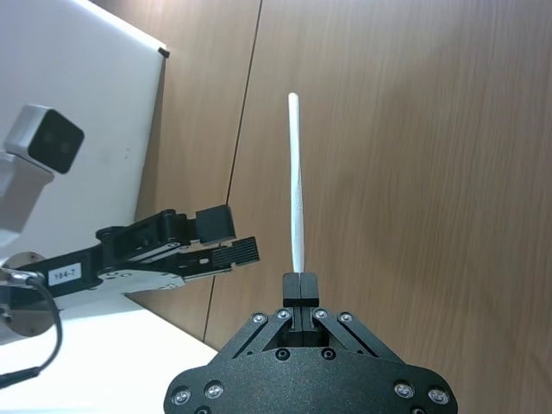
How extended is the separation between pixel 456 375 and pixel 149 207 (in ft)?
2.673

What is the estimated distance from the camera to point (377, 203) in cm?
50.4

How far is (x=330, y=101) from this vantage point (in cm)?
58.1

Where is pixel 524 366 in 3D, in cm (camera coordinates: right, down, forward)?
(27.1, 17.4, 36.8)

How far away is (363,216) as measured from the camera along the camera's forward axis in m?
0.517

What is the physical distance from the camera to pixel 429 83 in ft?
1.546

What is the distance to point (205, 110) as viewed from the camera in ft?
2.704

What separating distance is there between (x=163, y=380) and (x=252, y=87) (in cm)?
58.2

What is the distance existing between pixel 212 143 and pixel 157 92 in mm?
326

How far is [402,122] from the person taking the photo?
492 mm

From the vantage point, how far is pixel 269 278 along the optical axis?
629mm

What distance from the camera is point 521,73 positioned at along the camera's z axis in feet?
1.313

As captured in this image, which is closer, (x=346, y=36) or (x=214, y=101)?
(x=346, y=36)

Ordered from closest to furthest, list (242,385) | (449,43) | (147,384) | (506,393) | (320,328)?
(242,385)
(320,328)
(506,393)
(449,43)
(147,384)

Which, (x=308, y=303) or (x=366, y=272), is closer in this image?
(x=308, y=303)

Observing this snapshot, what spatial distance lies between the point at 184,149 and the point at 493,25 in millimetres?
680

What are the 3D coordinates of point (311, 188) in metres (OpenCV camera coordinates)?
(0.061, -0.031, 0.587)
